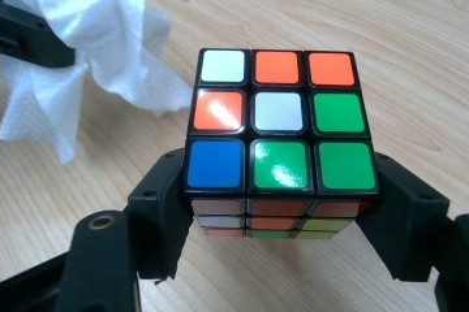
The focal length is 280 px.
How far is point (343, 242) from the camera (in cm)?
16.6
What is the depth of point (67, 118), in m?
0.155
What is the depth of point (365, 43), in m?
0.252
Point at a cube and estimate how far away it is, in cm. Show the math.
Pixel: (275, 117)
Opposite edges: (186, 142), (372, 146)
Span in the image = sqrt((372 - 186)^2 + (146 - 142)^2) = 186 px
Real span: about 4.9 cm
Distance = focal length * real span / span in the image = 280 * 4.9 / 186 = 7.4 cm
